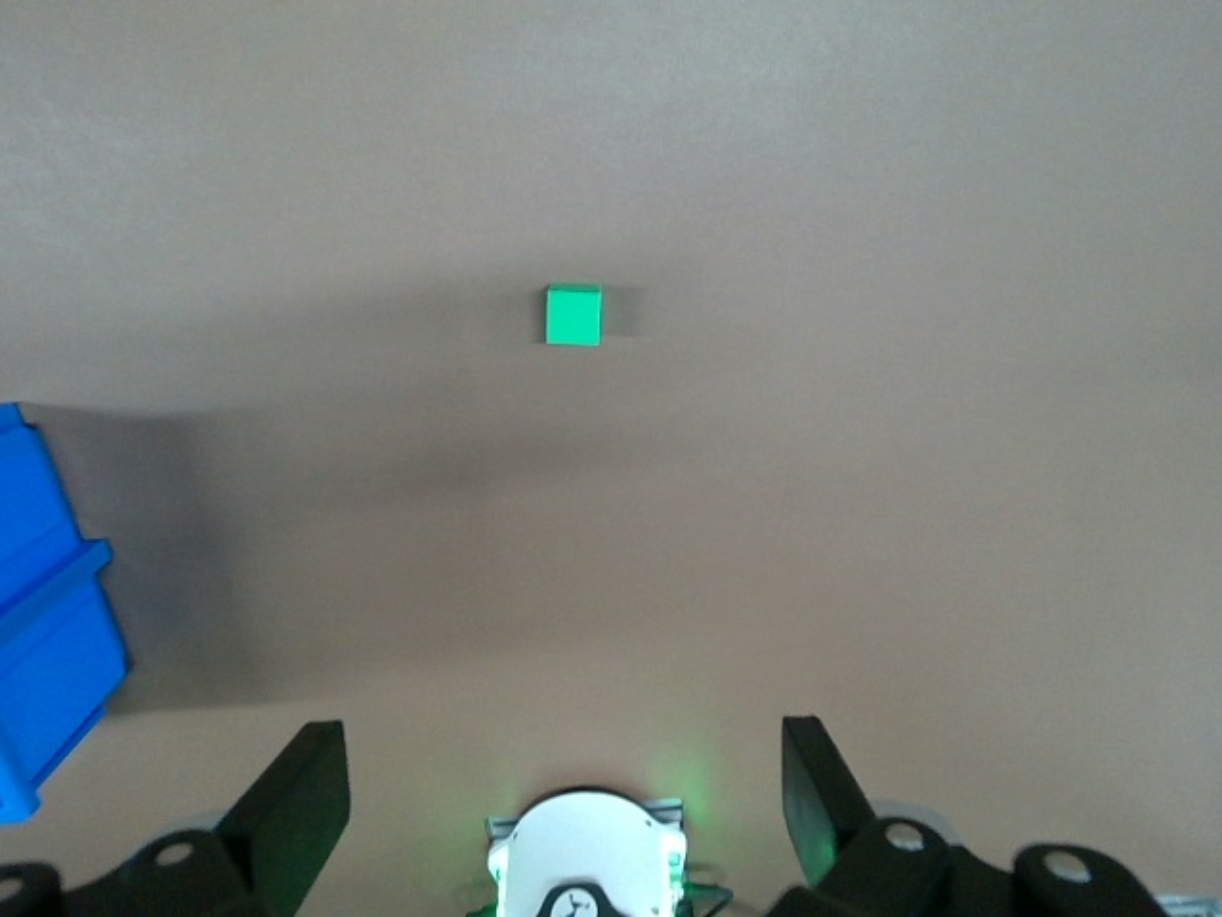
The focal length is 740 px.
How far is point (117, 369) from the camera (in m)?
0.523
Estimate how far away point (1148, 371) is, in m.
0.528
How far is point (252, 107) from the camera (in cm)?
46.1
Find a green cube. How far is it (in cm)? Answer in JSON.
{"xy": [575, 306], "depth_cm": 48.4}
